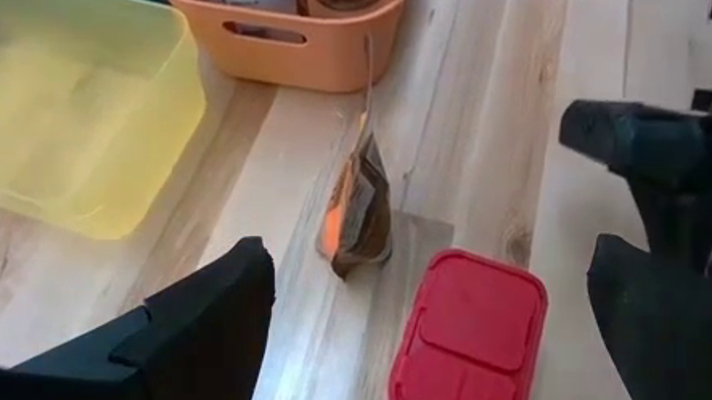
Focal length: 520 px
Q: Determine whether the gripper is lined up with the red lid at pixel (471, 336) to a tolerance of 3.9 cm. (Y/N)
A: N
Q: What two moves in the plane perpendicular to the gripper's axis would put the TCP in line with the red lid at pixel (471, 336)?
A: Move 2.2 cm right and 6.6 cm down.
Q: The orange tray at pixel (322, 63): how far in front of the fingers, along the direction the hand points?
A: Around 21.2 cm forward.
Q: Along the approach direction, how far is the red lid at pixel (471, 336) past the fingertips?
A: It's 6.2 cm.
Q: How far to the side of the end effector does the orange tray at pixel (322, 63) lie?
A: About 4.6 cm left.
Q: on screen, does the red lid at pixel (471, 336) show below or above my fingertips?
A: The red lid at pixel (471, 336) appears below the fingertips in the photo.
